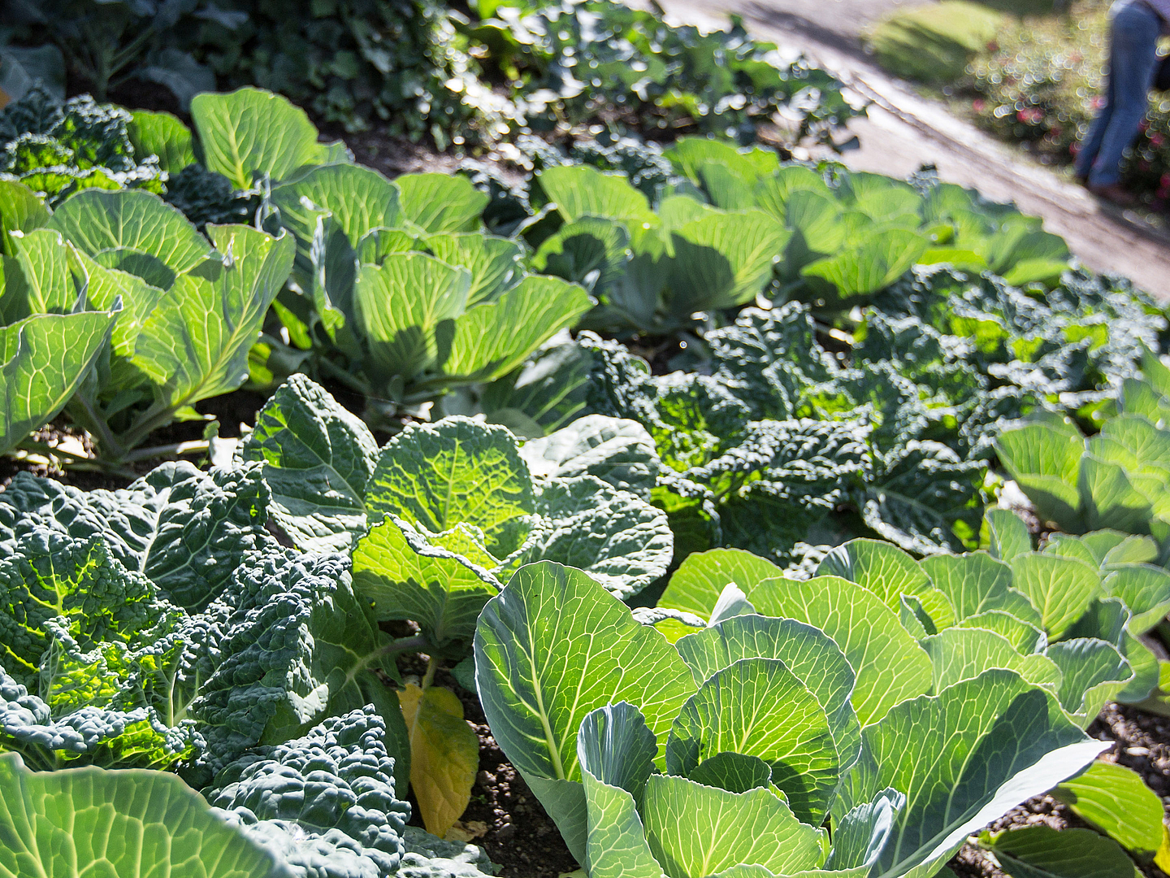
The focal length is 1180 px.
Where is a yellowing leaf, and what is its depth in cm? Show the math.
Position in the image: (439, 755)
Edges: (431, 686), (447, 832)
Size in the image = sqrt((447 - 431)**2 + (832 - 686)**2) = 147 px
True size ~ 13.1 cm
Distance = focal length * true size / size in the image = 1180 * 13.1 / 147 = 105.2 cm
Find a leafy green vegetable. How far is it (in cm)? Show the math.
Position in the image: (752, 730)
Edges: (481, 693), (1076, 772)
Size in the image = sqrt((1076 - 481)**2 + (772 - 693)**2) = 600 px
True size ~ 46.0 cm
Distance = focal length * true size / size in the image = 1180 * 46.0 / 600 = 90.5 cm
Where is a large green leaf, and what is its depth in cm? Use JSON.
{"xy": [65, 828], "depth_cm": 63.7}
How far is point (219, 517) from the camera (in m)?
0.970
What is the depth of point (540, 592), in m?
0.874
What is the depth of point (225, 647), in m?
0.895
